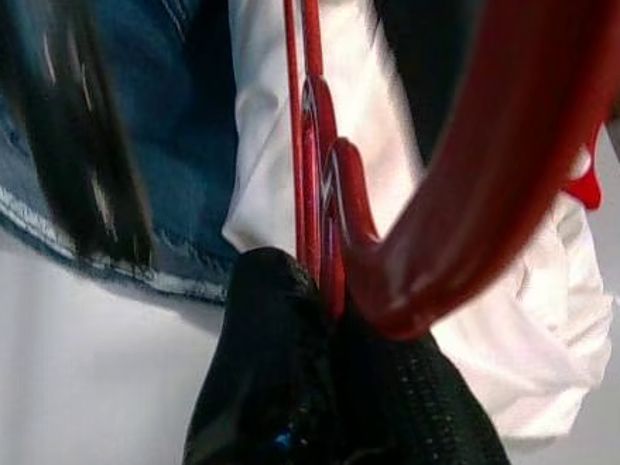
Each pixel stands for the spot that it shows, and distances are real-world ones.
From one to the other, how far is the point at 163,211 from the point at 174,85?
0.07 meters

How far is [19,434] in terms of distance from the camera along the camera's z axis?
0.705 ft

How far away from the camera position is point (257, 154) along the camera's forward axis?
26.5 cm

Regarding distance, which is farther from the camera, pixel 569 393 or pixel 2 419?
pixel 569 393

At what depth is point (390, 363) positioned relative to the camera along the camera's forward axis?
6.8 cm

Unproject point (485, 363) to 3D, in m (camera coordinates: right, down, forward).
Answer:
(0.090, 0.068, 0.305)

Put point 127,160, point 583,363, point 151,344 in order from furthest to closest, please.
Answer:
point 583,363
point 151,344
point 127,160

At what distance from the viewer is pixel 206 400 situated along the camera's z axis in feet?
0.21

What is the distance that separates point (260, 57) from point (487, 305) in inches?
6.76

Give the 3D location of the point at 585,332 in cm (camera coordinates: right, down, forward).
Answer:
(16.6, 6.1, 35.9)

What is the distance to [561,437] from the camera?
0.41m

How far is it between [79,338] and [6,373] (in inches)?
1.25

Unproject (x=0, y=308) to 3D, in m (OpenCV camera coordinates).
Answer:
(-0.127, 0.031, 0.227)

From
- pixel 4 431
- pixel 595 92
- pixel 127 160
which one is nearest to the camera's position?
pixel 595 92

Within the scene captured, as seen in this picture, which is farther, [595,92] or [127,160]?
[127,160]

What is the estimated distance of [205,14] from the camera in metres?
0.29

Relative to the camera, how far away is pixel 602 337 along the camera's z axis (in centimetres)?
36.7

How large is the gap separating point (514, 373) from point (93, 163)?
28.8 centimetres

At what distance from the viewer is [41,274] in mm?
240

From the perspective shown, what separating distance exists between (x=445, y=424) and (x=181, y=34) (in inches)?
10.41

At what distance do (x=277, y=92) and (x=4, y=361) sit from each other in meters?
0.16

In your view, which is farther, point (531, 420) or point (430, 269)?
point (531, 420)

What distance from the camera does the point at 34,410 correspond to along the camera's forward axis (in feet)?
0.72
